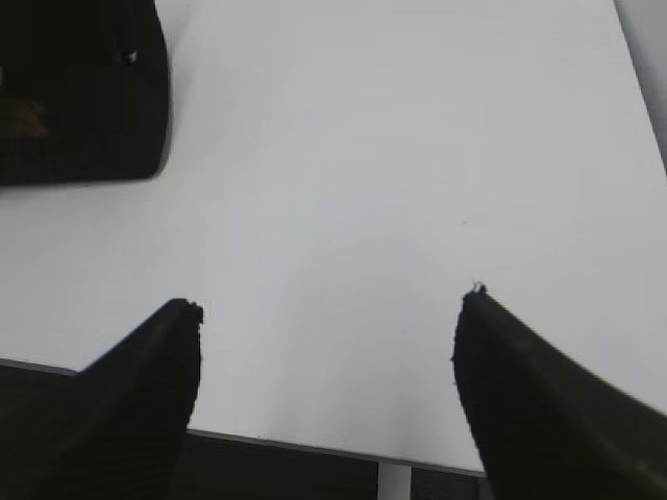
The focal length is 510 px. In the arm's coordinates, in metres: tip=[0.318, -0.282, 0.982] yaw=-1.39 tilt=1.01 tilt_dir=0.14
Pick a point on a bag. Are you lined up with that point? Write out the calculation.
Bag: at (78, 88)
Going straight down, the gripper lands at: (303, 474)
Offset right in the picture ≈ -0.147 m
Offset up in the picture ≈ 0.213 m
Picture right, in the arm's axes = (cos(yaw), sin(yaw)) = (cos(-1.39), sin(-1.39)) = (0.180, -0.984)
Picture up, in the arm's axes = (-sin(yaw), cos(yaw)) = (0.984, 0.180)
Move = offset right × picture right + offset up × picture up = -0.147 × (0.180, -0.984) + 0.213 × (0.984, 0.180) = (0.183, 0.183) m
New position = tip + move = (0.318, -0.282) + (0.183, 0.183) = (0.501, -0.099) m
Distance to move = √(0.183² + 0.183²) = 0.259 m
Lined up (within 0.02 m)? 0.259 ≥ 0.02, so no
